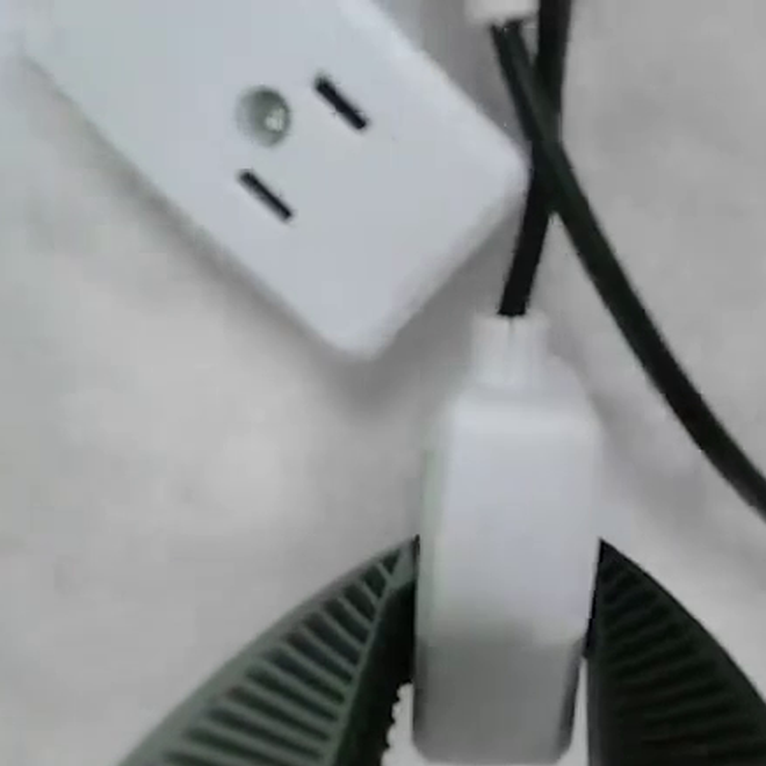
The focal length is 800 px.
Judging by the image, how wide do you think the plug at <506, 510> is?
21 millimetres.
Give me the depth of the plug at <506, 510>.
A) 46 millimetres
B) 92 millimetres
B)
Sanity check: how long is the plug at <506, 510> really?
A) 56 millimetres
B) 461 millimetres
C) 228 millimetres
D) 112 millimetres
A)
